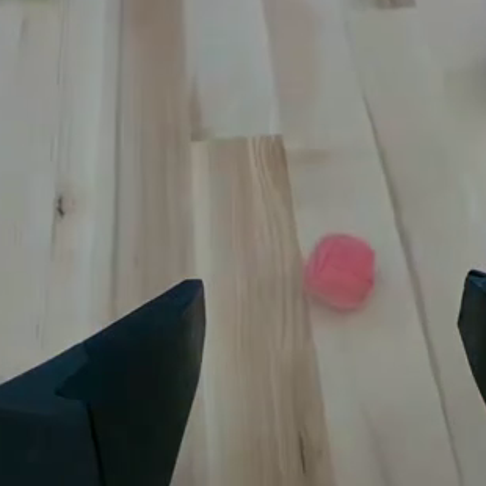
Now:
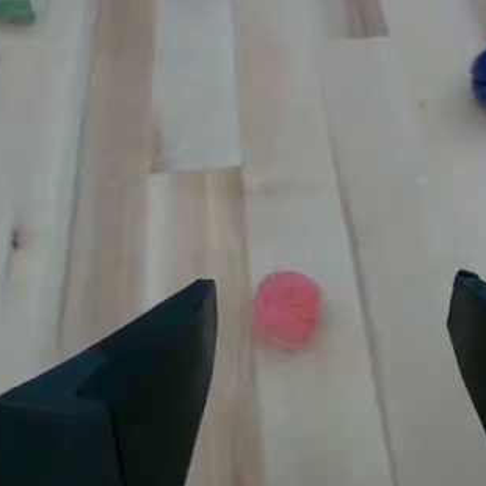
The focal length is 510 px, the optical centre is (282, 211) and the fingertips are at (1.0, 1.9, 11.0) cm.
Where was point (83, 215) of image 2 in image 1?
[127, 182]
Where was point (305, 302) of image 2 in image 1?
[361, 263]
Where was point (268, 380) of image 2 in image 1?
[324, 340]
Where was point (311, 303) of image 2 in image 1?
[366, 263]
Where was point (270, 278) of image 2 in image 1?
[323, 240]
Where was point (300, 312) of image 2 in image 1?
[356, 272]
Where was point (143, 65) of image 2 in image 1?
[174, 33]
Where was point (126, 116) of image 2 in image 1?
[161, 84]
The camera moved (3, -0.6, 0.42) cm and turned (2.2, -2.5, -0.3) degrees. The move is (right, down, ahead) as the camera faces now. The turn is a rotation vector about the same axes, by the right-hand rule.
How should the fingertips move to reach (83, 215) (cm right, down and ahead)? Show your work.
In image 1: (127, 182)
Lens distortion: small
Without the rotation = (127, 182) rotated by (-2.2, 2.5, 0.3) degrees = (151, 201)
Parallax in x = 151 − 83 = 68 px
Pixels from centre = 151 − 282 = -131 px
Depth = (focal length × move right − pixels from centre × move ahead) ÷ parallax = (510 × 3 − (-131) × 0.42) ÷ 68 = (1530 − (-55.02)) ÷ 68 = 1585.02 ÷ 68 = 23.3 cm
Right of the camera = (x − centre x) × depth ÷ focal length = (83 − 282) × 23.3 ÷ 510 = -9.1 cm
Down from the camera = (y − centre y) × depth ÷ focal length = (215 − 211) × 23.3 ÷ 510 = 0.2 cm
Offset = (right, down, depth) − fingertips = (-9.1, 0.2, 23.3) − (1.0, 1.9, 11.0) = (-10.1, -1.7, 12.3) cm
Between the fingers? no
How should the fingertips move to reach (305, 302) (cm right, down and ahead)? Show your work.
In image 1: (361, 263)
Lens distortion: small
Without the rotation = (361, 263) rotated by (-2.2, 2.5, 0.3) degrees = (384, 284)
Parallax in x = 384 − 305 = 79 px
Pixels from centre = 384 − 282 = 102 px
Depth = (focal length × move right − pixels from centre × move ahead) ÷ parallax = (510 × 3 − 102 × 0.42) ÷ 79 = (1530 − 42.84) ÷ 79 = 1487.16 ÷ 79 = 18.8 cm
Right of the camera = (x − centre x) × depth ÷ focal length = (305 − 282) × 18.8 ÷ 510 = 0.8 cm
Down from the camera = (y − centre y) × depth ÷ focal length = (302 − 211) × 18.8 ÷ 510 = 3.4 cm
Offset = (right, down, depth) − fingertips = (0.8, 3.4, 18.8) − (1.0, 1.9, 11.0) = (-0.2, 1.5, 7.8) cm
Between the fingers? no
